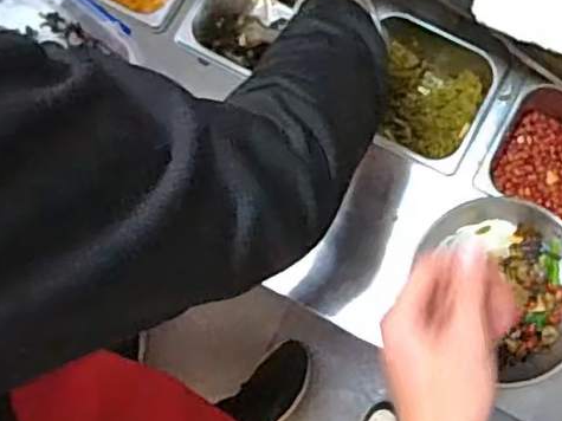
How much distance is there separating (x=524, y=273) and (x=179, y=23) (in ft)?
1.617

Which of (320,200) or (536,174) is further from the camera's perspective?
(536,174)

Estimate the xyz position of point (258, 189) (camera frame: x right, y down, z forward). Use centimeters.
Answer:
(-1.1, -1.1, 39.7)

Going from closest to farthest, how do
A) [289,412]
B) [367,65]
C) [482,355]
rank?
1. [482,355]
2. [367,65]
3. [289,412]

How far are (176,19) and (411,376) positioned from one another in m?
0.597

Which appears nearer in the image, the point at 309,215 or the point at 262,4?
the point at 309,215

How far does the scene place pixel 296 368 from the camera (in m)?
1.519

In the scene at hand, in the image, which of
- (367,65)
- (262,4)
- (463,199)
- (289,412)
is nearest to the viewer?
(367,65)

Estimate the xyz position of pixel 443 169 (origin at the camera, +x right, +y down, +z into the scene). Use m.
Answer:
(0.181, -0.046, 0.820)

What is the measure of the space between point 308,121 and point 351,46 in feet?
0.471

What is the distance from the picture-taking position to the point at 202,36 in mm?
909

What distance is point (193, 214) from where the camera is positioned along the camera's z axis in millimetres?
366

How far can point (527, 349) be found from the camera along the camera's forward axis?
73.1cm

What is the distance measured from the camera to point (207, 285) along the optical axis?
0.389 metres

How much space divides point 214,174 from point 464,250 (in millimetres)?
167

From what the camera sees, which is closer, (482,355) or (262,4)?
(482,355)

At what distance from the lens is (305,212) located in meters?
0.439

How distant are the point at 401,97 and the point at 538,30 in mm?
283

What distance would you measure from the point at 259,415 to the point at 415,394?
111.8 centimetres

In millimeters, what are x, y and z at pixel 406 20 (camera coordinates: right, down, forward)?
(149, -225, 880)

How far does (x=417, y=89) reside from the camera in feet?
2.975

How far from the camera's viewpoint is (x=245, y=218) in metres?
0.393

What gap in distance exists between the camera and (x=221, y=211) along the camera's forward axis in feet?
1.242
